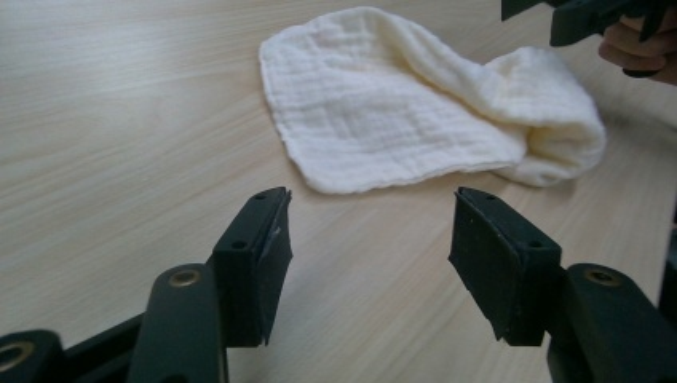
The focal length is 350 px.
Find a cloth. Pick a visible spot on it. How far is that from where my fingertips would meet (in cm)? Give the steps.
Where the fingertips would meet: at (368, 214), depth: about 11.4 cm
Cloth: at (396, 115), depth: about 20.0 cm
Forward = object depth - fingertip depth = 20.0 - 11.4 = 8.6 cm
Right of the fingertips: about 2.4 cm
Down from the fingertips: about -5.1 cm
Total distance = sqrt(forward^2 + right^2 + down^2) = sqrt(8.6^2 + 2.4^2 + (-5.1)^2) = 10.3 cm
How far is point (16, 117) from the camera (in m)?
0.150
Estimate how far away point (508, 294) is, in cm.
7.3
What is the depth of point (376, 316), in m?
0.141
